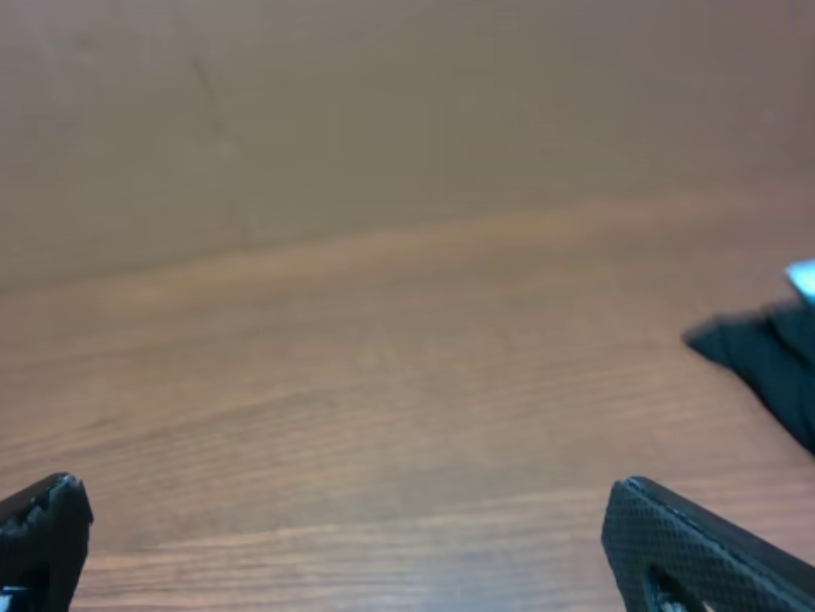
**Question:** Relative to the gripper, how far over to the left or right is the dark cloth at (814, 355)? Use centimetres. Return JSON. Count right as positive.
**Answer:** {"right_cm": 30}

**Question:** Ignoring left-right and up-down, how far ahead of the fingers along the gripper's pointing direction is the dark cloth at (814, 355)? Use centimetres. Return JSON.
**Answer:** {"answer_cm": 24}

